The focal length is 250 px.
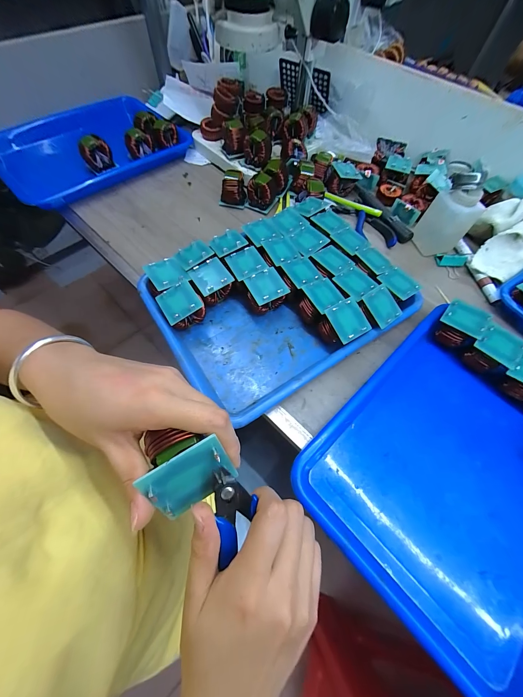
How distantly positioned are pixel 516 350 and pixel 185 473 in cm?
38.1

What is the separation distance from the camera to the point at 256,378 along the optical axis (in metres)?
0.31

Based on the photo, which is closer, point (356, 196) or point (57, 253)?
point (356, 196)

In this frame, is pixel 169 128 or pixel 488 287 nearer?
pixel 488 287

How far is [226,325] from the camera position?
0.35 meters

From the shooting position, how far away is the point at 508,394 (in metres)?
0.31

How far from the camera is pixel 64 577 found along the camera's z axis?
0.480 feet

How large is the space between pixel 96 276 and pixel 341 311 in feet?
4.78

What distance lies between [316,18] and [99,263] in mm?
1344

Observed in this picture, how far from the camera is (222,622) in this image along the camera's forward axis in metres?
0.13

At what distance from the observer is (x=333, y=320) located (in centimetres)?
30.4

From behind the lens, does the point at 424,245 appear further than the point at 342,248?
Yes

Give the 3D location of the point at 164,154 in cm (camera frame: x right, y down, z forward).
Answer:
(-18.9, -37.6, 48.8)

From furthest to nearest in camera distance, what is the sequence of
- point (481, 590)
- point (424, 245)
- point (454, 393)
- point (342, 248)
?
point (424, 245), point (342, 248), point (454, 393), point (481, 590)

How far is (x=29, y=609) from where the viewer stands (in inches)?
5.02

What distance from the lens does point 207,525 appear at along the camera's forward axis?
0.14 m

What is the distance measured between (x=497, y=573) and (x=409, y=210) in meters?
0.51

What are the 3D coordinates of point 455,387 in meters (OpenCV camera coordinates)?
(0.244, 0.049, 0.318)

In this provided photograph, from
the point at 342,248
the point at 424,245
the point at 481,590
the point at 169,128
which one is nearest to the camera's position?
the point at 481,590

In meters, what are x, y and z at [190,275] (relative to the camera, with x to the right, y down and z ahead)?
(-0.092, -0.096, 0.329)

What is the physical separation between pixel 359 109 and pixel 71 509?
780mm

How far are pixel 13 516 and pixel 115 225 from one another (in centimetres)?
44.0

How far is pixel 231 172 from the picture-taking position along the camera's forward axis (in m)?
0.44
